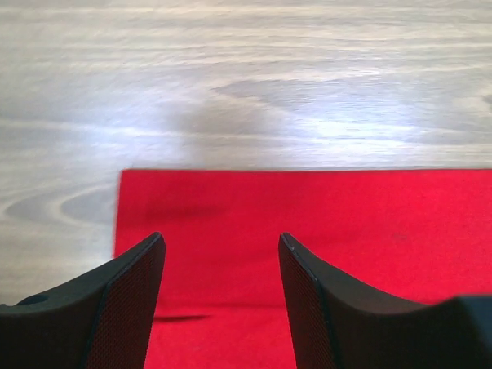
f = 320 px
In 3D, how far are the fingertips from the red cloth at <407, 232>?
About 6.3 inches.
